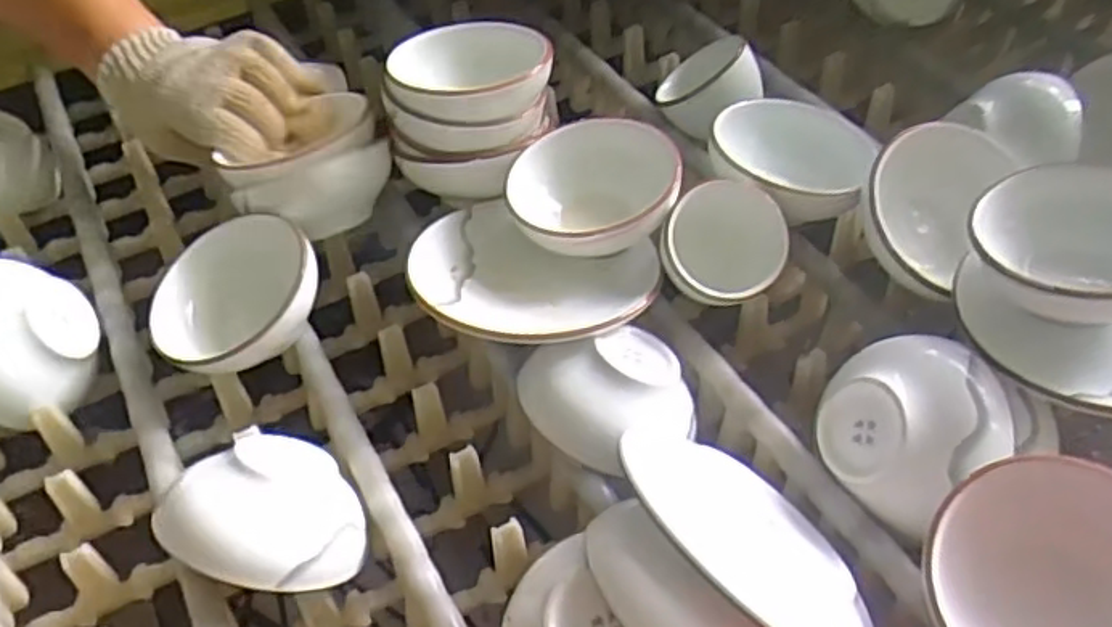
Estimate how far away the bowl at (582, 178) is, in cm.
57.4
